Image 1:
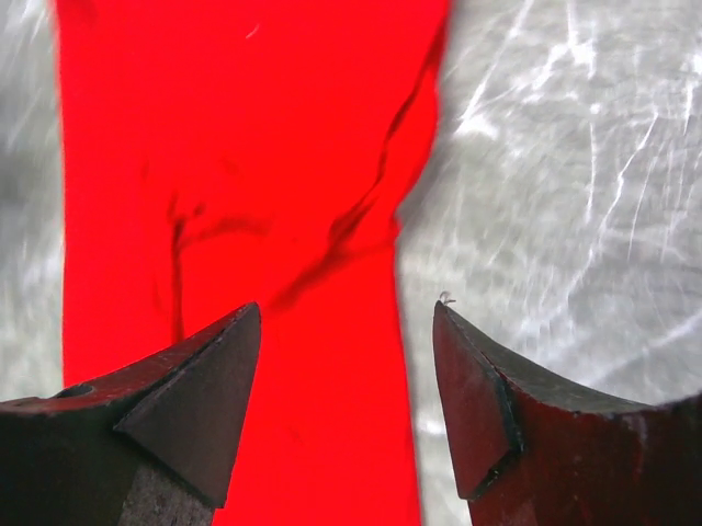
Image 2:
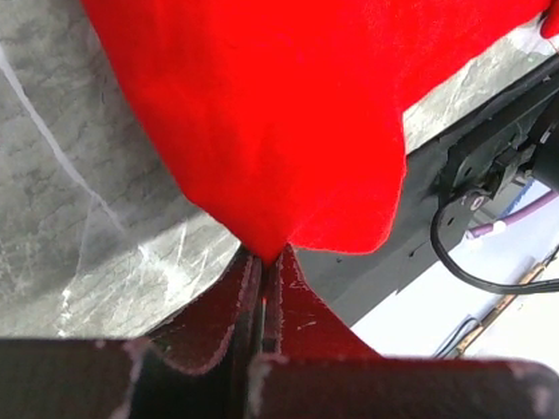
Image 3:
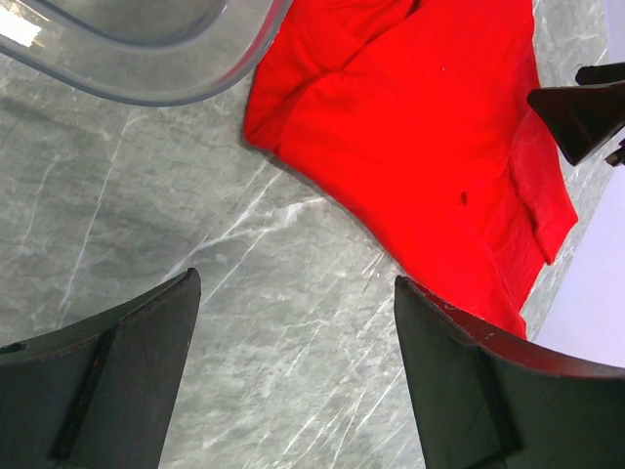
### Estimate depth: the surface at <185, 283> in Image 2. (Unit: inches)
6.9 inches

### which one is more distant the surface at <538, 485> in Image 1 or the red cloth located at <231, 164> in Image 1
the red cloth located at <231, 164> in Image 1

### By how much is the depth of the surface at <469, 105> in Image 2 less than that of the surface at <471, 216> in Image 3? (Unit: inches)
6.1 inches

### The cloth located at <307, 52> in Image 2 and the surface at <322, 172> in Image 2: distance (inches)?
1.3 inches

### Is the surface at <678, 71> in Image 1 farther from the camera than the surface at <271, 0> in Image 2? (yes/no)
yes

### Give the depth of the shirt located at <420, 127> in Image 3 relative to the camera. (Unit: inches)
11.7 inches

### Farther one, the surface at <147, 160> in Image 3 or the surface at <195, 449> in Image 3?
the surface at <195, 449> in Image 3

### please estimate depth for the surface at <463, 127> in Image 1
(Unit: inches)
10.1 inches

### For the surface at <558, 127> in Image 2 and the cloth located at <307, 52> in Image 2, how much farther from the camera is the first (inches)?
6.2 inches

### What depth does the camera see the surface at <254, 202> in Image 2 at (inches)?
5.4 inches

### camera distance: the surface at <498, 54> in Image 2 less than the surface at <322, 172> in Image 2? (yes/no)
no

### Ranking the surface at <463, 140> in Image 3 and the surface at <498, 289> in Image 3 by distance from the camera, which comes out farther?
the surface at <498, 289> in Image 3

